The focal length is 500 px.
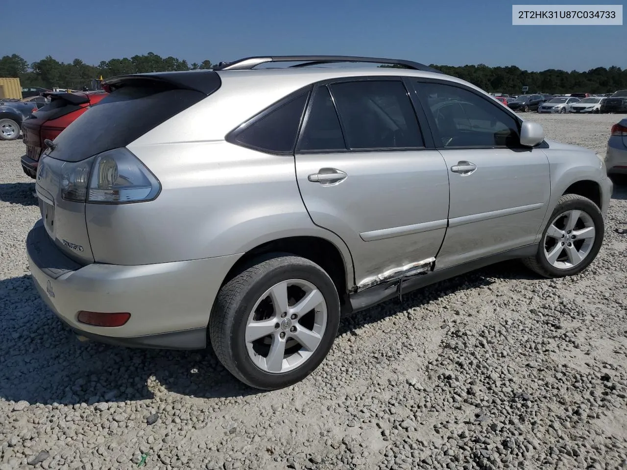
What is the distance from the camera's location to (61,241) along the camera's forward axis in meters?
2.52

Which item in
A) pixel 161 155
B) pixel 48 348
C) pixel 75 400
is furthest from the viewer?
pixel 48 348

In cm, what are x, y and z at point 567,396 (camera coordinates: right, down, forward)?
(138, 88, 270)

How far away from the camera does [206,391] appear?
2.79 metres

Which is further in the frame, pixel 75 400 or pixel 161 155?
pixel 75 400

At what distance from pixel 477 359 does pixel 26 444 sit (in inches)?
98.8

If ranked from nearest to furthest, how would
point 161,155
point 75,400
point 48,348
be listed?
point 161,155 < point 75,400 < point 48,348

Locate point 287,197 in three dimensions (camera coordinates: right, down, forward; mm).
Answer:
(-132, -195, 2553)

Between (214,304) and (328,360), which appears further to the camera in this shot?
(328,360)

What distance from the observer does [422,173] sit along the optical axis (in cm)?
310

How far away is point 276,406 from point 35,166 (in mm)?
5546

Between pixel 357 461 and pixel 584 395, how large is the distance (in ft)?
4.46

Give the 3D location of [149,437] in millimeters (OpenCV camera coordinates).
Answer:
(-807, 997, 2436)

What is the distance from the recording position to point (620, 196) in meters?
7.58

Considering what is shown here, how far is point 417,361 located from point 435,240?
0.80 m

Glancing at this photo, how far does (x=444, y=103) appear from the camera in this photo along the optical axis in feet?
11.5

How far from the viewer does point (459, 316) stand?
12.0 ft

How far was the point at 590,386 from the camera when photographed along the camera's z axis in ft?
9.12

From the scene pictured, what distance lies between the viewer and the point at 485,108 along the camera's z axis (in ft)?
12.3

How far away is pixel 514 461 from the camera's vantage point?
2.25m

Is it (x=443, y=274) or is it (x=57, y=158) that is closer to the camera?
(x=57, y=158)

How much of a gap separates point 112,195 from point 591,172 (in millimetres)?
3853

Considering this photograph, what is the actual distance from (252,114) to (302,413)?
1591mm
